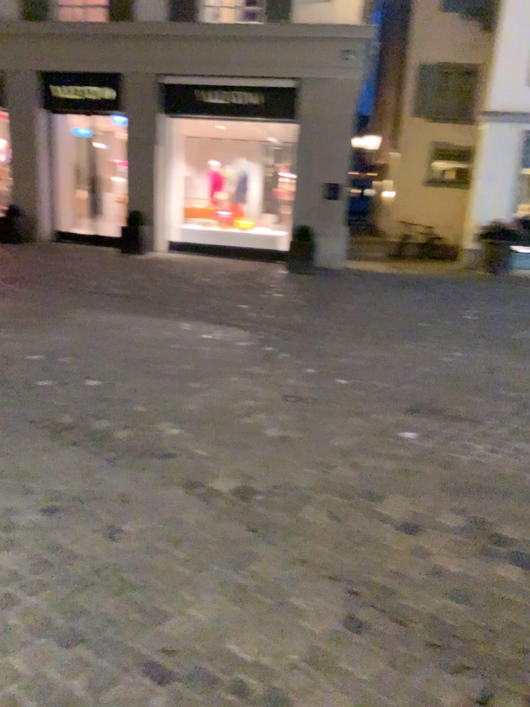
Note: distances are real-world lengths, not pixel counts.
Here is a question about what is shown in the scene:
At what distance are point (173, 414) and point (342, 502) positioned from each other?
129 cm

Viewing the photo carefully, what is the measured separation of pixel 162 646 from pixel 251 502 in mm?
925

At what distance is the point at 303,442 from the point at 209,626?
1.49m

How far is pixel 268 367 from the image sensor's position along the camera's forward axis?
4.45 m

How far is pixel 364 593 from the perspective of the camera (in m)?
2.03

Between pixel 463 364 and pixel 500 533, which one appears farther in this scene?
pixel 463 364

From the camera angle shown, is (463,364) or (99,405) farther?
(463,364)

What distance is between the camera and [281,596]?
1996mm

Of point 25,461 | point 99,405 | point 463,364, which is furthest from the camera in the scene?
point 463,364

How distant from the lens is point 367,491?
2719 mm

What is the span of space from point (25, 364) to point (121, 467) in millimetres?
1749

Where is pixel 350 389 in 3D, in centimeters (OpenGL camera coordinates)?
(60, -30, -409)

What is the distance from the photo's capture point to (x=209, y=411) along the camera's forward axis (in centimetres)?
357

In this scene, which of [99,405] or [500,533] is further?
[99,405]

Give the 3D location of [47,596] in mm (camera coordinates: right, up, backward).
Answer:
(-703, -813, -1902)

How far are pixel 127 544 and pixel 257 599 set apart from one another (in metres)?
0.56

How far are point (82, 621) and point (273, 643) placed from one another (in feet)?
1.93

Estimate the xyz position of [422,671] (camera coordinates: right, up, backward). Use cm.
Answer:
(47, -96, -173)

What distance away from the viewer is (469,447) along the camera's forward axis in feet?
10.7

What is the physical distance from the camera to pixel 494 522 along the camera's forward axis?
2.54 metres

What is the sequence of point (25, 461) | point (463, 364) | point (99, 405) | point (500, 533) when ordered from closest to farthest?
point (500, 533) < point (25, 461) < point (99, 405) < point (463, 364)

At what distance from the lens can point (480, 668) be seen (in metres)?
1.76

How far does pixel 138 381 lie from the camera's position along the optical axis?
13.2ft
